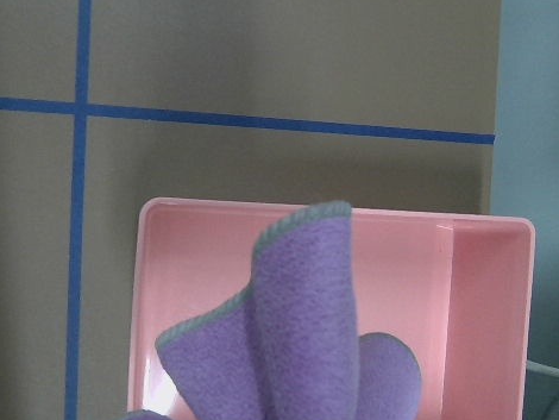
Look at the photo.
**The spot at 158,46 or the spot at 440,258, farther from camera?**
The spot at 440,258

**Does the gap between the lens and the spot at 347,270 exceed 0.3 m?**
Nope

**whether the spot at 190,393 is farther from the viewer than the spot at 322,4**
Nope

